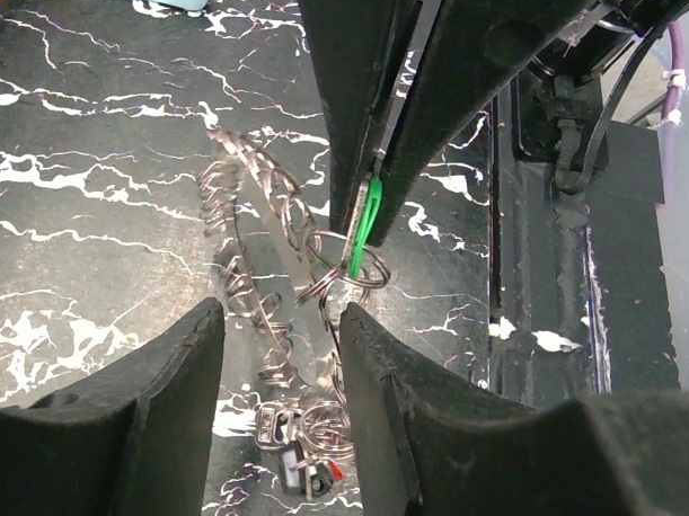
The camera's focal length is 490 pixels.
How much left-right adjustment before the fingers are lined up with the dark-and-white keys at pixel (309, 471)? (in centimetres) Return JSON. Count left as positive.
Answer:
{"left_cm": -1.4}
